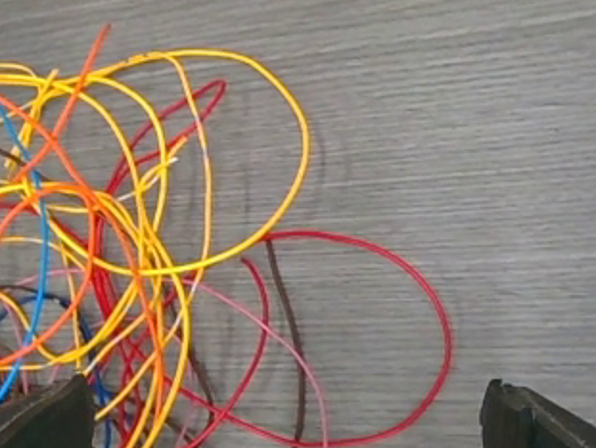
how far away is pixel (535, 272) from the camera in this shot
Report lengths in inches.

10 inches

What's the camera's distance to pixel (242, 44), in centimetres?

30 centimetres

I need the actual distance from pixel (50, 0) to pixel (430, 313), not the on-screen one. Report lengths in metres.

0.21 metres

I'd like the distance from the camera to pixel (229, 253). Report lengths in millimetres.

252 millimetres

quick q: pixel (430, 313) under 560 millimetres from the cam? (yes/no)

Yes

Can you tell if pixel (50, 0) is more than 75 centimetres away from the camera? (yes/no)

No

